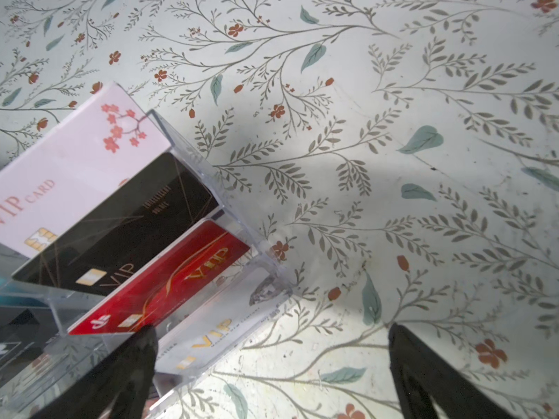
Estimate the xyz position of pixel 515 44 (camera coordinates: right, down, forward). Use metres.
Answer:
(0.182, -0.119, 0.183)

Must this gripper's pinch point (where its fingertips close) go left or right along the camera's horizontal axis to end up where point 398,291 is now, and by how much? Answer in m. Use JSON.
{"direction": "right", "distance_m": 0.082}

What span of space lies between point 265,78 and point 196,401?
0.251m

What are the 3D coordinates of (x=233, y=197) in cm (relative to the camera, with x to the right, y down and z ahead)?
(-3.9, -0.9, 19.7)

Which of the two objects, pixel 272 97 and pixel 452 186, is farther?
pixel 272 97

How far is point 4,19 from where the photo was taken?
0.326 meters

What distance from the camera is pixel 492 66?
0.599 ft

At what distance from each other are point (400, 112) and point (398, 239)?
95 mm

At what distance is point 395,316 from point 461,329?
3.7 centimetres

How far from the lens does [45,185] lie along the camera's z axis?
80 millimetres

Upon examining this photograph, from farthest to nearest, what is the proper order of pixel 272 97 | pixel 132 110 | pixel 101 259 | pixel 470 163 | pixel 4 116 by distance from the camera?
1. pixel 4 116
2. pixel 272 97
3. pixel 470 163
4. pixel 101 259
5. pixel 132 110

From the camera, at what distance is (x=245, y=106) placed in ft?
0.707

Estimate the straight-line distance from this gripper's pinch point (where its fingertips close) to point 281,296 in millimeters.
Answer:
70

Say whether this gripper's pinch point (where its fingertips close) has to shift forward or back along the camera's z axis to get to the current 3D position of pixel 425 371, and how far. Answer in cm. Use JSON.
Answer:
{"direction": "back", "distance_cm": 2.1}

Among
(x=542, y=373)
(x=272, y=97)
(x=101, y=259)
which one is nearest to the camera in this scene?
(x=101, y=259)

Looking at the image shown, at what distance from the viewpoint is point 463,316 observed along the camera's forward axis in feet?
0.493

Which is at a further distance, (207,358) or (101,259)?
(207,358)

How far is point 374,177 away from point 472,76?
107mm

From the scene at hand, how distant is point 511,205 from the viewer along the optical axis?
0.159 meters

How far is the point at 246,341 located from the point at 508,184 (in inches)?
8.13

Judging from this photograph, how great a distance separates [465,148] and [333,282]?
0.433 ft

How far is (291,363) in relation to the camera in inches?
6.33

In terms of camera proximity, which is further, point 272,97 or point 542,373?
point 272,97

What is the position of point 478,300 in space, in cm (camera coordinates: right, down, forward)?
(12.4, 5.3, 15.1)

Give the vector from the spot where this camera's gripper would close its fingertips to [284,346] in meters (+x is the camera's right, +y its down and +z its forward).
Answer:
(0.006, 0.040, 0.068)

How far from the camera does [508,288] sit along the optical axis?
14.9 centimetres

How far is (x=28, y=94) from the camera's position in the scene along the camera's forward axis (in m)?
0.276
